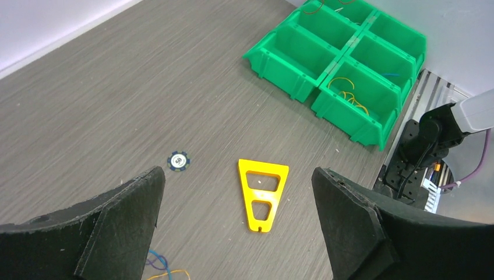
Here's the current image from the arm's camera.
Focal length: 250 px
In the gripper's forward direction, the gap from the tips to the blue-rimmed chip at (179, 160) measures 18.8 centimetres.
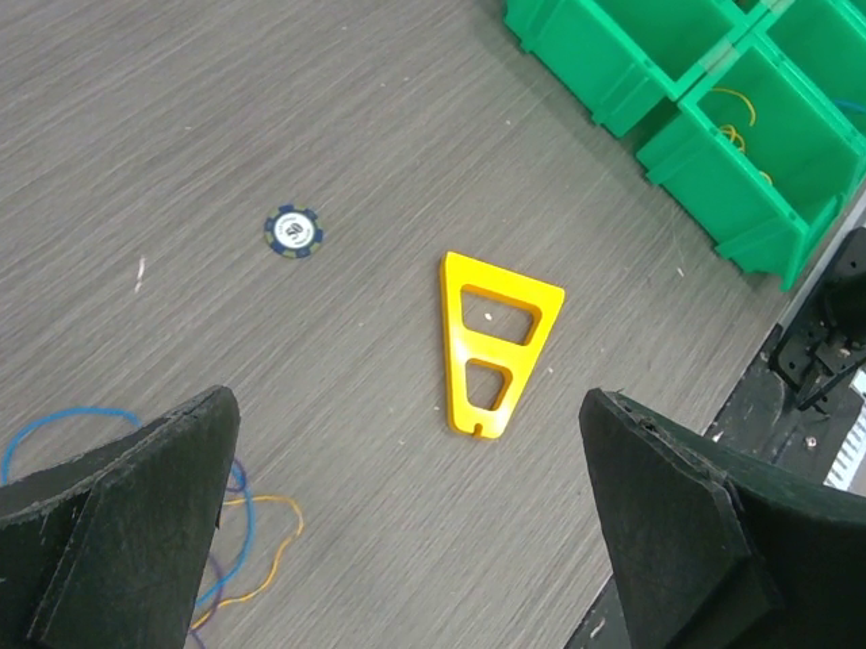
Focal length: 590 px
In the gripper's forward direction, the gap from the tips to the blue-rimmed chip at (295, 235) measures 23.2 centimetres.
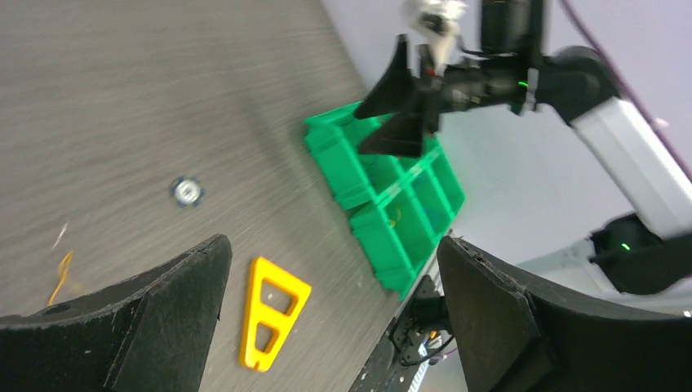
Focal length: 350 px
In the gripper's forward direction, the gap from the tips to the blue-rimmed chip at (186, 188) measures 20.2 centimetres.
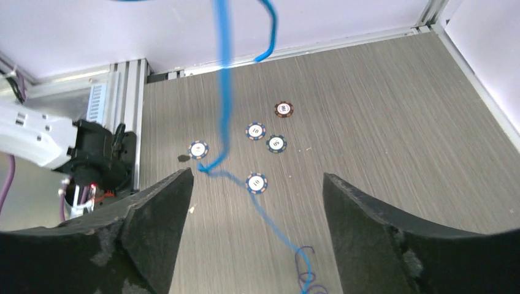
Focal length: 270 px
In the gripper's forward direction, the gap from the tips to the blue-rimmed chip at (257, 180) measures 18.4 centimetres.
